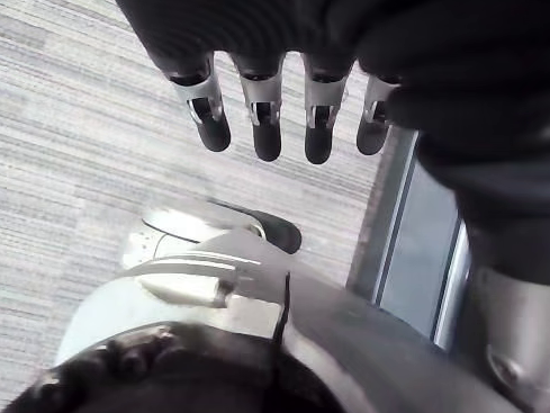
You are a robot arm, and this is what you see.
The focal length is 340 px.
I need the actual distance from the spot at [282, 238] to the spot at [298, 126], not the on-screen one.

From the spot at [282, 238] to the spot at [298, 126] it is 0.193 m.

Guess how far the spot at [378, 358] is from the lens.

The spot at [378, 358] is at a depth of 0.087 m.

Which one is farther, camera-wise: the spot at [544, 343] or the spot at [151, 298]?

Given the spot at [544, 343] and the spot at [151, 298], the farther one from the lens is the spot at [151, 298].

